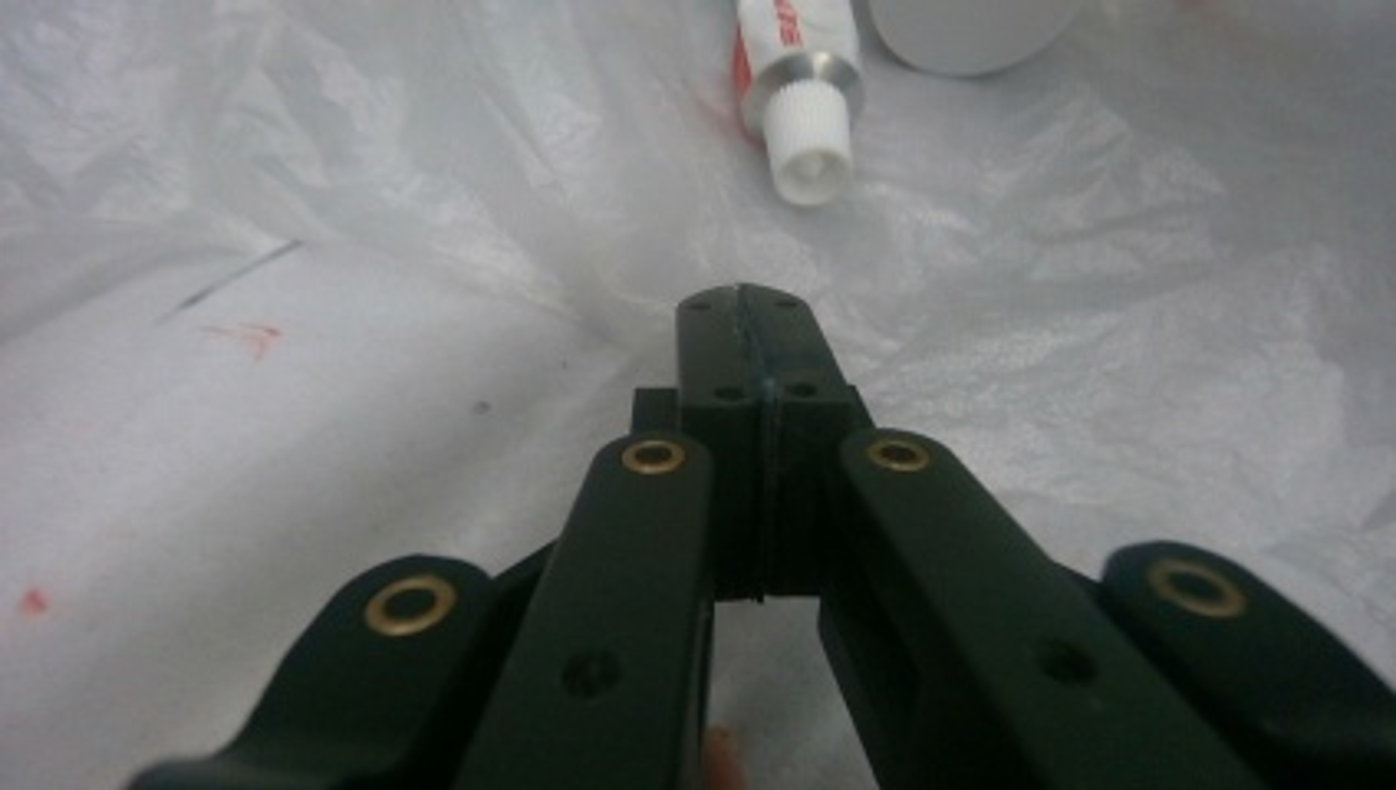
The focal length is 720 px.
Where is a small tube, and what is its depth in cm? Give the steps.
Pixel: (798, 77)
Endpoints: (742, 103), (860, 103)
Size in pixels = 860 - 742 = 118 px
Physical size ~ 2.1 cm
Distance = focal length * physical size / size in pixels = 720 * 2.1 / 118 = 12.8 cm
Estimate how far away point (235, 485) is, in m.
0.10
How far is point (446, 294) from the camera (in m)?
0.12
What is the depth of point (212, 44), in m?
0.14
